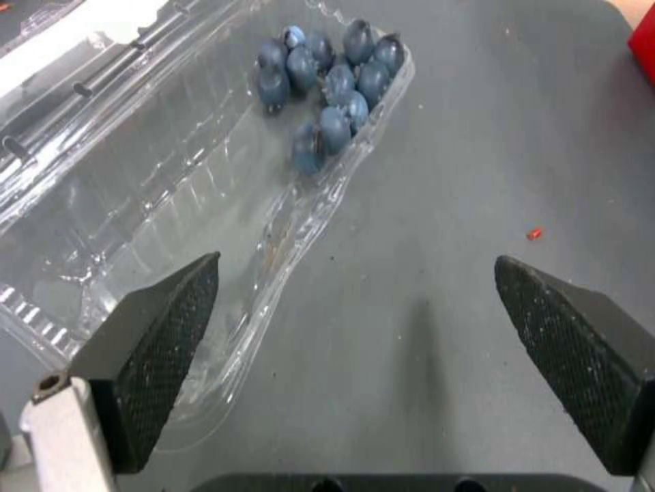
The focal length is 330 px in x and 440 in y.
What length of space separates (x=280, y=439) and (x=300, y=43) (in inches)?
6.60

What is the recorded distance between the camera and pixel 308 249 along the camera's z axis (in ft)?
0.519

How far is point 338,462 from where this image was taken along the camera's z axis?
0.389 ft

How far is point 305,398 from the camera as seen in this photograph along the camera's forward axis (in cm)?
12.7

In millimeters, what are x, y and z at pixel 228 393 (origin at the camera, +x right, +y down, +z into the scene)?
(-38, 41, 125)

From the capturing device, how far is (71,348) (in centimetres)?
12.7

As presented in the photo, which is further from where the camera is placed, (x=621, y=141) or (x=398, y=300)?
(x=621, y=141)

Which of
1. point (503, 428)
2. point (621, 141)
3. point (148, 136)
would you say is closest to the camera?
point (503, 428)

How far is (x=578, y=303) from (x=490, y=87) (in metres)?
0.193

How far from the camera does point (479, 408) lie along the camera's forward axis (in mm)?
132

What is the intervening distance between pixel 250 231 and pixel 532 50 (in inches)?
10.57

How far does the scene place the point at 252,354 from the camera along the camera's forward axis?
13.3 centimetres

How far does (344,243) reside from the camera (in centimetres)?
16.2

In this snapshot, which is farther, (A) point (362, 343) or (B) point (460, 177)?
(B) point (460, 177)

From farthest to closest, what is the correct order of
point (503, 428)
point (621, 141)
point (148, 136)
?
point (621, 141) > point (148, 136) > point (503, 428)

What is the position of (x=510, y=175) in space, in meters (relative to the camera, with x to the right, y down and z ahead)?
(0.111, -0.033, 0.199)

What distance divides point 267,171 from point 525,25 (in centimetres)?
27.3

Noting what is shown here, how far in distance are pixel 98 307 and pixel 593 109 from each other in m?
0.327

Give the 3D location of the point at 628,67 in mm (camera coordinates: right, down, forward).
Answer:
(259, -117, 283)

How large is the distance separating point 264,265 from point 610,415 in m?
0.123

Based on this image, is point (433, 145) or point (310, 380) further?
point (433, 145)

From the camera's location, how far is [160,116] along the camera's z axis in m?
0.191

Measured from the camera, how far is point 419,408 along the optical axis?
130 mm
